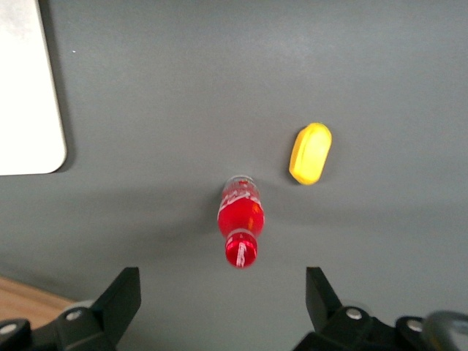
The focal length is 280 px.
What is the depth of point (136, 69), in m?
0.37
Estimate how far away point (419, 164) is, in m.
0.41
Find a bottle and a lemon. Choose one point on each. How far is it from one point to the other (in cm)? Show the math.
Bottle: at (240, 224), depth ~ 26.8 cm
Lemon: at (311, 153), depth ~ 36.5 cm
Gap in the image plane ~ 12.0 cm
Depth gap = 36.5 - 26.8 = 9.7 cm
Total distance = sqrt(gap in the image plane**2 + depth gap**2) = sqrt(12.0**2 + 9.7**2) = 15.4 cm
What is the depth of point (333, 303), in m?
0.10
